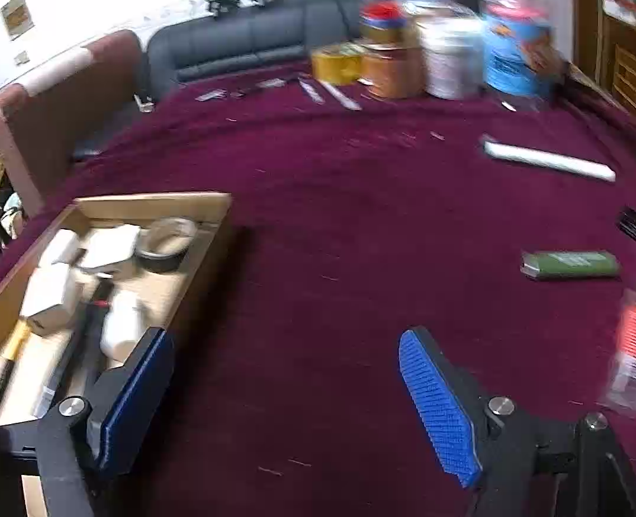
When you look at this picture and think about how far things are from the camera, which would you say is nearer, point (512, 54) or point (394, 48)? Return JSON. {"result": "point (512, 54)"}
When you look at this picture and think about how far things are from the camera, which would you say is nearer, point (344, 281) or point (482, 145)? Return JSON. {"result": "point (344, 281)"}
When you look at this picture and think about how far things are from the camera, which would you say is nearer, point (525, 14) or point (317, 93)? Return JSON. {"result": "point (525, 14)"}
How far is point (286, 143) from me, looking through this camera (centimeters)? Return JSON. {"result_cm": 42.7}
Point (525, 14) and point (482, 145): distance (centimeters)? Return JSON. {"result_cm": 19.2}
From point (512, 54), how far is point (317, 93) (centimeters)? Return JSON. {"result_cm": 30.2}
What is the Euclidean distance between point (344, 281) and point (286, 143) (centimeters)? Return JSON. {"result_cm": 23.7}
